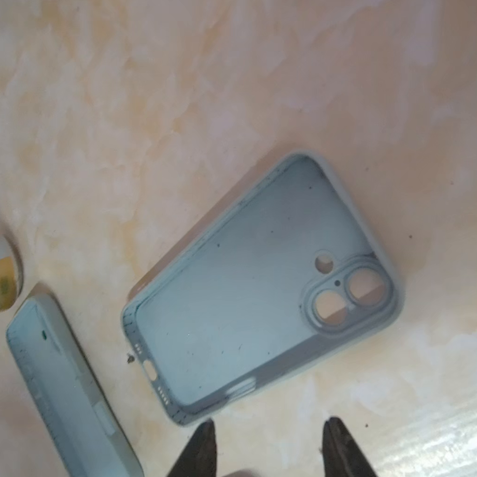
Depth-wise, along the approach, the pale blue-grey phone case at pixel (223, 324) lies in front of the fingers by 7 centimeters.
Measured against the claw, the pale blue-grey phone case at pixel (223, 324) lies left.
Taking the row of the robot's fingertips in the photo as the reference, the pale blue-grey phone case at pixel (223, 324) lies above it.
